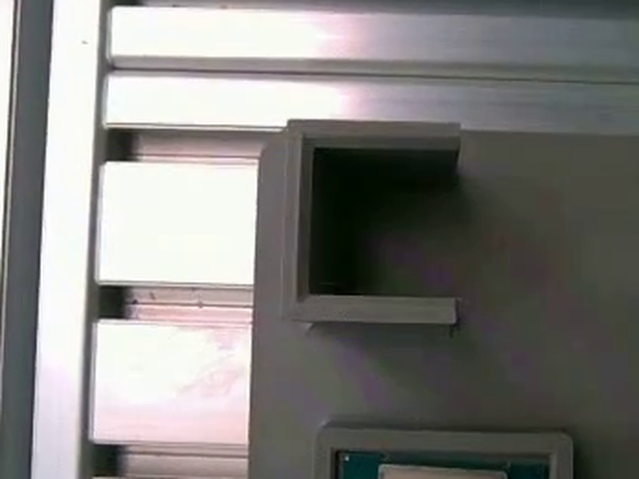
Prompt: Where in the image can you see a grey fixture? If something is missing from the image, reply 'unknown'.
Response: (625,369)

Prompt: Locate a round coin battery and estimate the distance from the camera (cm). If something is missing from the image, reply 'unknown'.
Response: unknown

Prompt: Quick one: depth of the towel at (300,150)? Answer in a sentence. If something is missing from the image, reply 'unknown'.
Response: unknown

